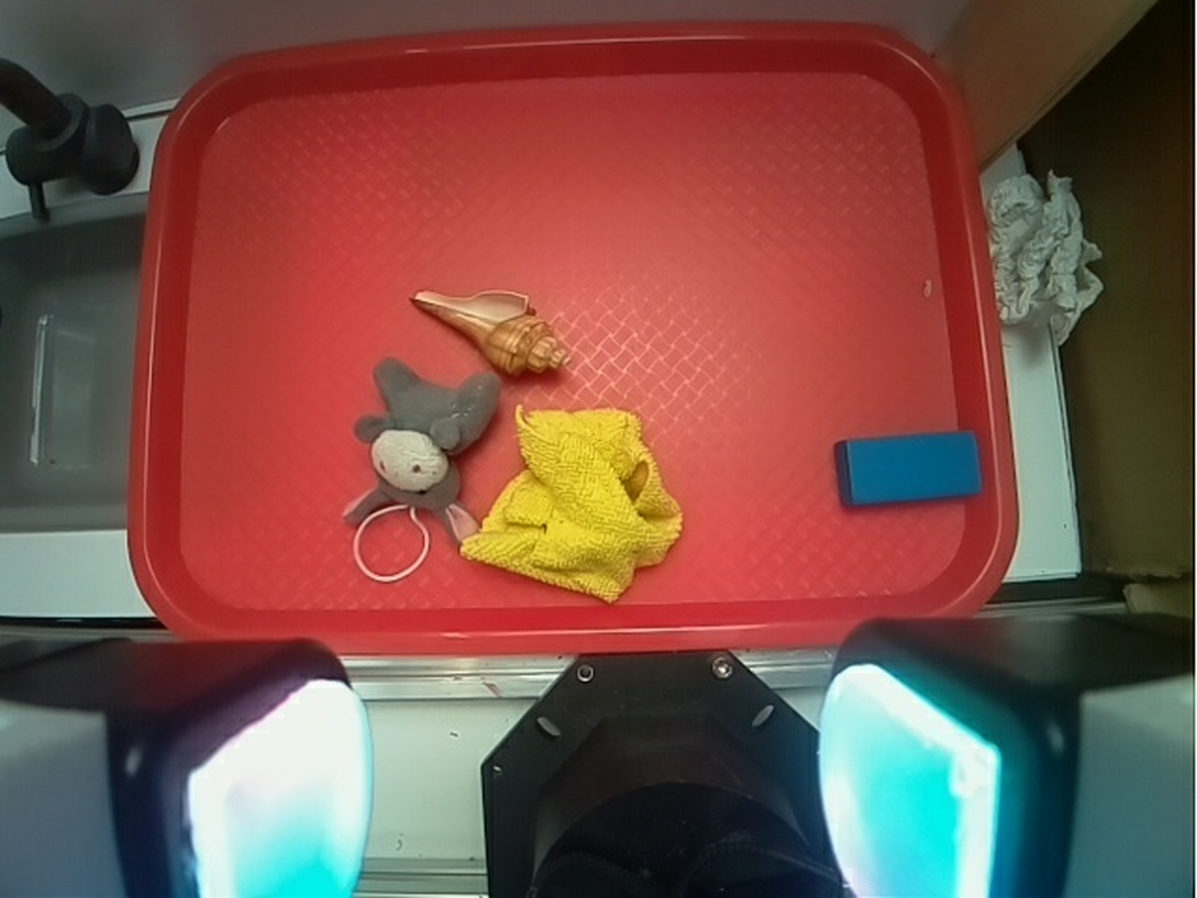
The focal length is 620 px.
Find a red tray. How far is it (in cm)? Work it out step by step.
Position in the image: (563, 57)
Edge pixels: (138, 345), (998, 333)
Size in the image = sqrt((998 - 138)^2 + (345 - 333)^2) = 860 px
True size: about 39.9 cm
Depth = focal length * true size / size in the image = 620 * 39.9 / 860 = 28.8 cm
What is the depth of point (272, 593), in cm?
28.2
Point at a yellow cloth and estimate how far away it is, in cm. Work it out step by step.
Position in the image: (571, 494)
Edge pixels: (556, 586), (610, 409)
Size in the image = sqrt((610 - 556)^2 + (586 - 409)^2) = 185 px
True size: about 8.0 cm
Depth = focal length * true size / size in the image = 620 * 8.0 / 185 = 26.8 cm
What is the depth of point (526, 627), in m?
0.26
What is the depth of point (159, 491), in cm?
27.9
